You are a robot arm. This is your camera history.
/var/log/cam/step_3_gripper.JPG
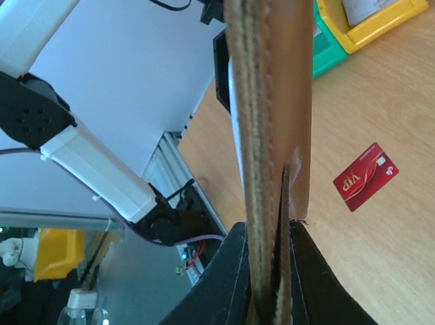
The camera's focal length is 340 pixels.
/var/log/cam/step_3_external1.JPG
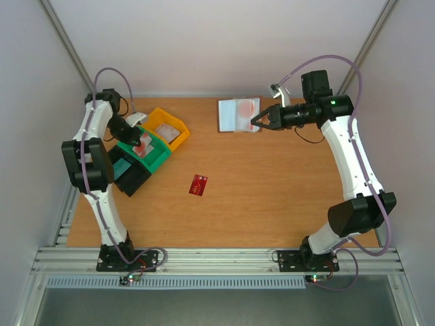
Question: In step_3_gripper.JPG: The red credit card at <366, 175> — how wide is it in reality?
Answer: That'd be about 5.1 centimeters.

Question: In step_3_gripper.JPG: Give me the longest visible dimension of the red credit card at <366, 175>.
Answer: 8.4 centimeters, roughly.

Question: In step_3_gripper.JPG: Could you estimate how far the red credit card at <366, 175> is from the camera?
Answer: It's roughly 44.9 centimeters from the lens.

